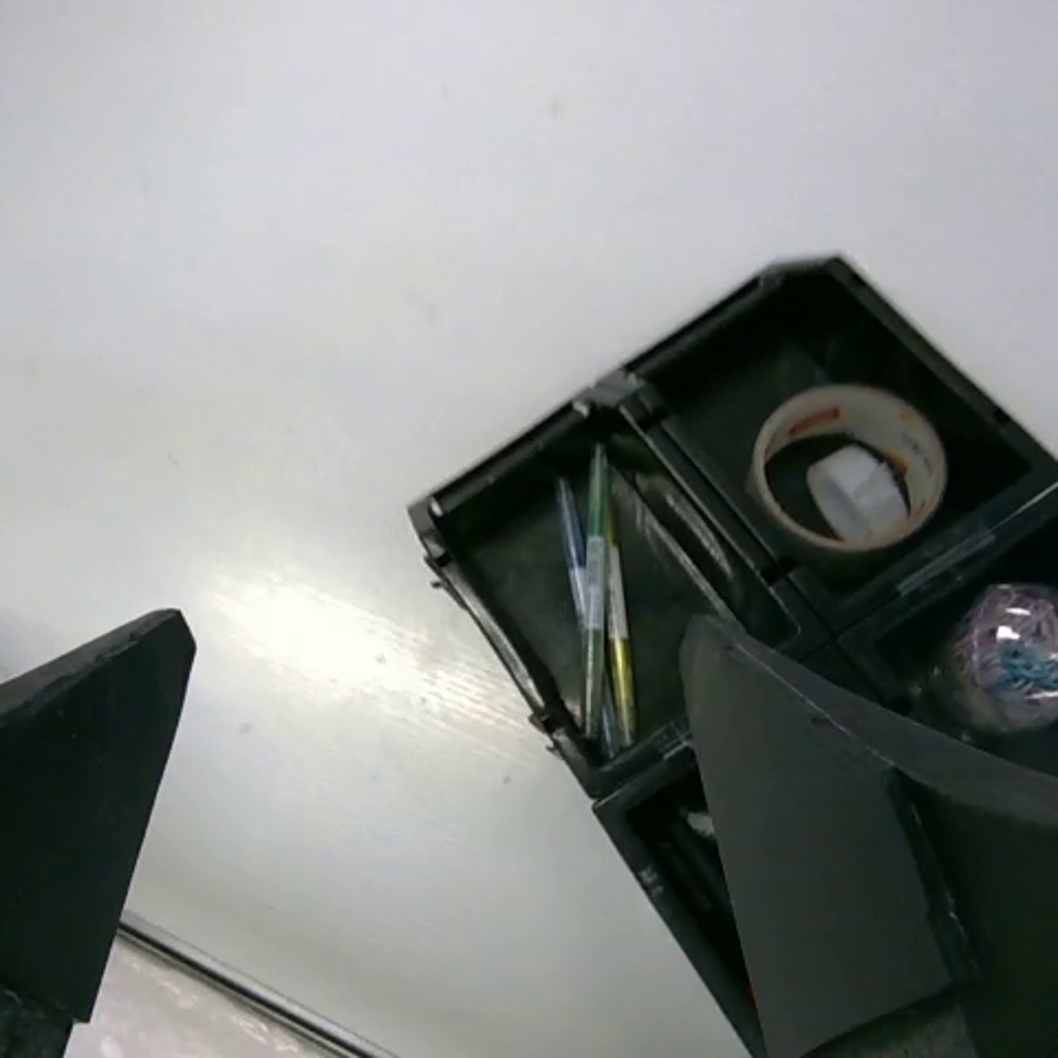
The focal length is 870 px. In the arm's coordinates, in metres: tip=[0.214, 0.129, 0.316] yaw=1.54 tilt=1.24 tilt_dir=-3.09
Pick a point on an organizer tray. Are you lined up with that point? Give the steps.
Organizer tray: at (512, 468)
Going straight down, the gripper lands at: (576, 762)
Offset right in the picture ≈ -0.032 m
Offset up in the picture ≈ 0.151 m
Picture right, in the arm's axes = (cos(yaw), sin(yaw)) = (cos(1.54), sin(1.54)) = (0.031, 1.000)
Picture up, in the arm's axes = (-sin(yaw), cos(yaw)) = (-1.000, 0.031)
Move = offset right × picture right + offset up × picture up = -0.032 × (0.031, 1.000) + 0.151 × (-1.000, 0.031) = (-0.152, -0.027) m
Target = tip + move = (0.214, 0.129) + (-0.152, -0.027) = (0.062, 0.102) m
Length of the move = √((-0.152)² + (-0.027)²) = 0.154 m
Lined up (within 0.02 m)? 0.154 ≥ 0.02, so no
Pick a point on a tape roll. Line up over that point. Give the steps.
Tape roll: at (849, 470)
Going straight down, the gripper lands at: (576, 762)
Offset right in the picture ≈ 0.128 m
Offset up in the picture ≈ 0.132 m
Picture right, in the arm's axes = (cos(yaw), sin(yaw)) = (cos(1.54), sin(1.54)) = (0.031, 1.000)
Picture up, in the arm's axes = (-sin(yaw), cos(yaw)) = (-1.000, 0.031)
Move = offset right × picture right + offset up × picture up = 0.128 × (0.031, 1.000) + 0.132 × (-1.000, 0.031) = (-0.128, 0.132) m
Target = tip + move = (0.214, 0.129) + (-0.128, 0.132) = (0.086, 0.261) m
Length of the move = √((-0.128)² + 0.132²) = 0.184 m
Lined up already (within 0.02 m)? 0.184 ≥ 0.02, so no
